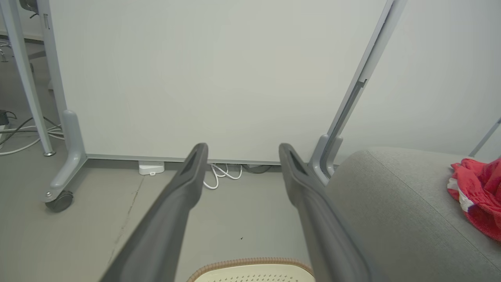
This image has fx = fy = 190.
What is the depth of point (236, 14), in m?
0.541
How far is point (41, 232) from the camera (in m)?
0.474
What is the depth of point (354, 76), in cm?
72.3
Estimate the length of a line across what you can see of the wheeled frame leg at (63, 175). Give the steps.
Real span ≈ 27.2 cm
Edges: (54, 211), (78, 123)
Apparent span = √((78 - 54)² + (211 - 123)²) = 91 px
